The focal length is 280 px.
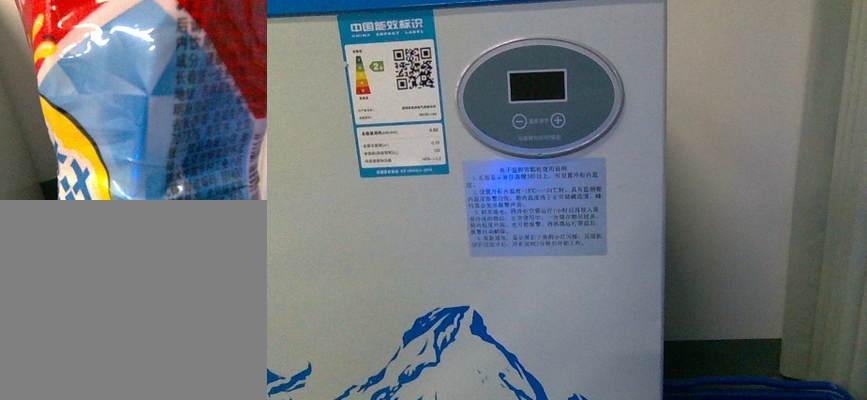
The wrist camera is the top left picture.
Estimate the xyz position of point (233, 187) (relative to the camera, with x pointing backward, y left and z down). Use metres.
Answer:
(-0.066, -0.024, 0.021)

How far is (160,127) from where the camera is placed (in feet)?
0.201

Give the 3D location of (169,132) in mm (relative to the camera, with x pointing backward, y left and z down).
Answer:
(-62, -8, 7)

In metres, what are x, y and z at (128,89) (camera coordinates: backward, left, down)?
(-0.060, 0.001, -0.002)

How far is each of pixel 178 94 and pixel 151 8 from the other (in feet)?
0.063

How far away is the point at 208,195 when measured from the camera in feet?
0.210

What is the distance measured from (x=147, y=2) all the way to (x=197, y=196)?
0.045 meters

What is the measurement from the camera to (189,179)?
0.064 m

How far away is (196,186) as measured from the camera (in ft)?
0.209

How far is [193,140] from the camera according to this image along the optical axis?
64 millimetres

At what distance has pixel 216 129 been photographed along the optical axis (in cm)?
6.5

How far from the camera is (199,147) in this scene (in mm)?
64

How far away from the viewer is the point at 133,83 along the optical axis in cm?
6.0

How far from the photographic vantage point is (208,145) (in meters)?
0.065
